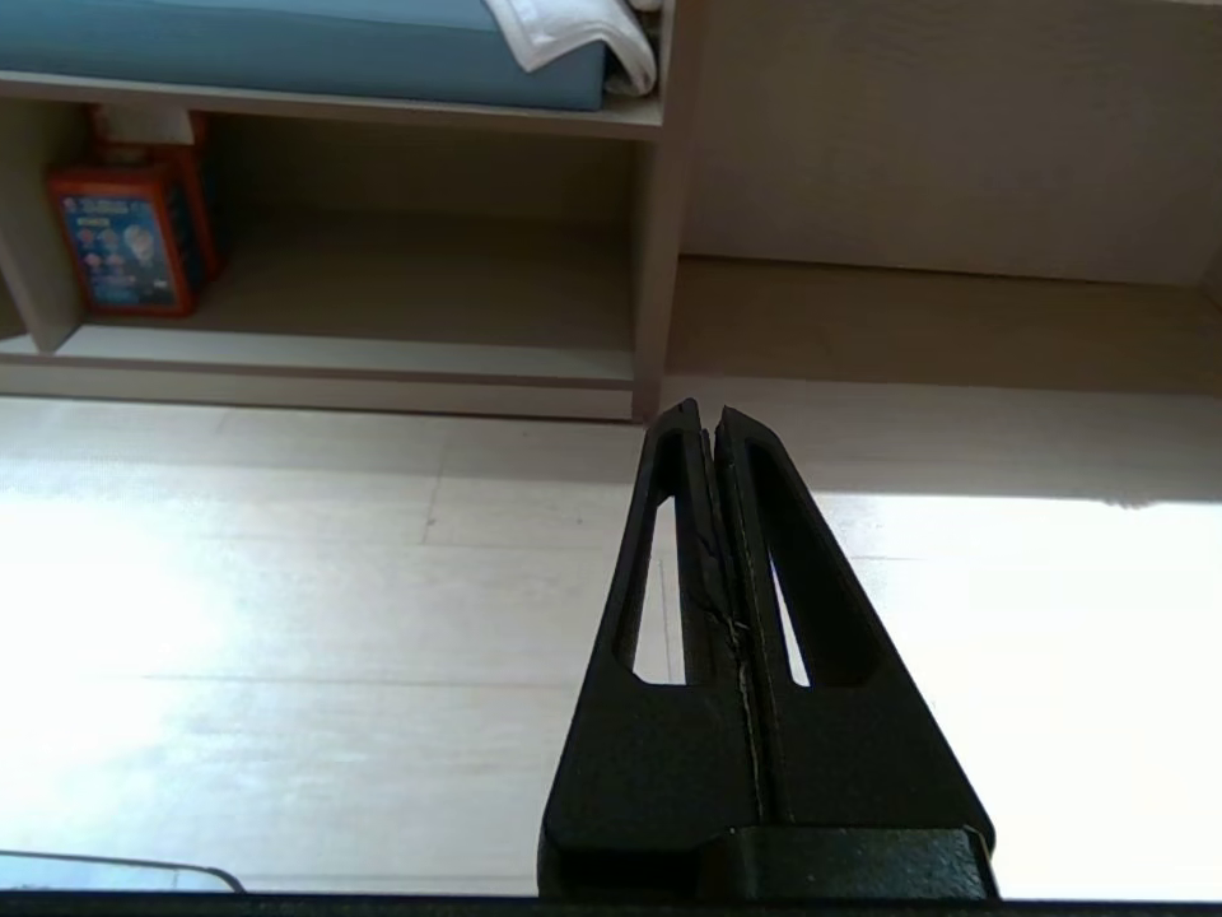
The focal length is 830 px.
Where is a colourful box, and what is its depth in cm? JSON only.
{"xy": [119, 201], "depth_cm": 104.7}
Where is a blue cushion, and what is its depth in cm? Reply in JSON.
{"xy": [402, 49], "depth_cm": 87.4}
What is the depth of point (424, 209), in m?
1.438
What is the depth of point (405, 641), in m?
0.868
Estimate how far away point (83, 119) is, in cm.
109.3
